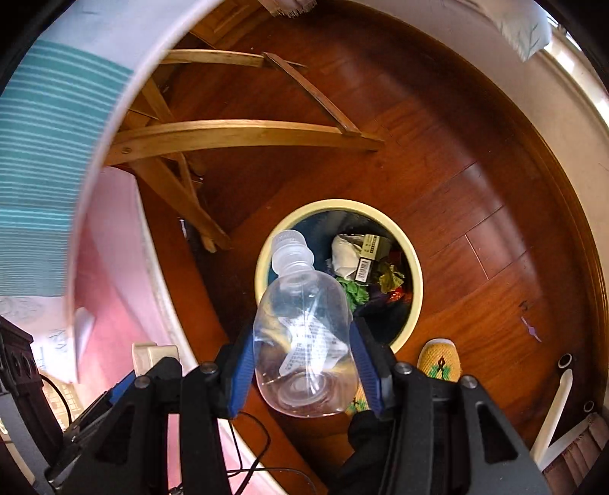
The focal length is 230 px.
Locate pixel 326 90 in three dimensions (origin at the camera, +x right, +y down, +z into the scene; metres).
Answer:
(0.061, -0.499, 0.538)

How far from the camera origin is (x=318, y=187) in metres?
0.561

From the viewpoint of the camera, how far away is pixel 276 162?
60.8 cm

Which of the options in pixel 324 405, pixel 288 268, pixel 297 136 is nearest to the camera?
pixel 324 405

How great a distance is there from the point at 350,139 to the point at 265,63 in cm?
41.5

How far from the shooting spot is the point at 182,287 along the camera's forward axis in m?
0.483

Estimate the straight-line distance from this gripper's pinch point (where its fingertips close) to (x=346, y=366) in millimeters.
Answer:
37

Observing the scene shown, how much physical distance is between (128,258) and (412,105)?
2.458ft

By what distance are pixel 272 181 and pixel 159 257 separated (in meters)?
0.358

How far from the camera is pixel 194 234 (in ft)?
2.402

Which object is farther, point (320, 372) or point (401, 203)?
point (401, 203)

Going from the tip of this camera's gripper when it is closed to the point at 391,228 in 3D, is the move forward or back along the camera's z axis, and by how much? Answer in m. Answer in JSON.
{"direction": "forward", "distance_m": 0.135}

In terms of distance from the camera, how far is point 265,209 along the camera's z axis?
62.5cm

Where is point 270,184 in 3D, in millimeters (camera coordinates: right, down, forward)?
(-98, -218, 618)

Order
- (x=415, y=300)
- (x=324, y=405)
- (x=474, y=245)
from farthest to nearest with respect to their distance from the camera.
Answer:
(x=474, y=245), (x=415, y=300), (x=324, y=405)

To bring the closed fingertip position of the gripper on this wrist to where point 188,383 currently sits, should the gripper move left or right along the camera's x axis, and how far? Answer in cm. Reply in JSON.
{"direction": "left", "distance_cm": 4.0}

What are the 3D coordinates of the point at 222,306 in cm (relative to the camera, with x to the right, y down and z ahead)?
(-26.5, 14.2, 70.4)

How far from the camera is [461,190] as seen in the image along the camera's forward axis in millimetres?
418

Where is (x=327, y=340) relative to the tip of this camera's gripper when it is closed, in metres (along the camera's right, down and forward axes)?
(0.009, -0.001, -0.029)

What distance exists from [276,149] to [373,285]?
1.504 feet

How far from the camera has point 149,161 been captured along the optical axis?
23.9 centimetres

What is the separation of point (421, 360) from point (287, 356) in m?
0.471

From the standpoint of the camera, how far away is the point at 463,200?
0.417 metres

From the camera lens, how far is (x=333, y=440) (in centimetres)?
56.0

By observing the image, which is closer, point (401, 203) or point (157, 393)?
point (157, 393)

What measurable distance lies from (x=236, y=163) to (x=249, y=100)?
25.6 cm

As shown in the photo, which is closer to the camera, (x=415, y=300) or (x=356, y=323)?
(x=356, y=323)
